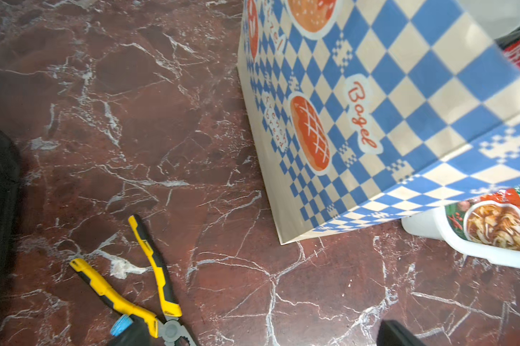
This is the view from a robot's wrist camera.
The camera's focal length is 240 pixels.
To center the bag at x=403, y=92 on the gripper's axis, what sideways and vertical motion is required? right: 2.2 in / up: 3.1 in
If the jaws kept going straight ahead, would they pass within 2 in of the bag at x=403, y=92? no
